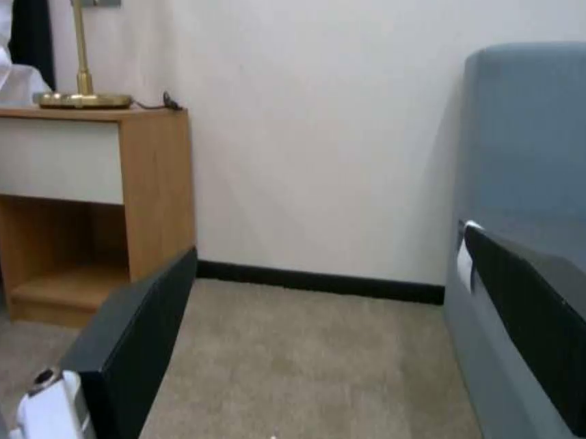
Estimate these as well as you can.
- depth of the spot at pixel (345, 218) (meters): 1.047
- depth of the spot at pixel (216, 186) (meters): 1.110
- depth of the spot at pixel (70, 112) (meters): 0.775
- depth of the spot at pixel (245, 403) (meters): 0.710
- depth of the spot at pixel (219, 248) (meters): 1.151
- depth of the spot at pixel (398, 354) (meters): 0.843
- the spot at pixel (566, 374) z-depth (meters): 0.081
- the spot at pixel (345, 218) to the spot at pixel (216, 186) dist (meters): 0.426
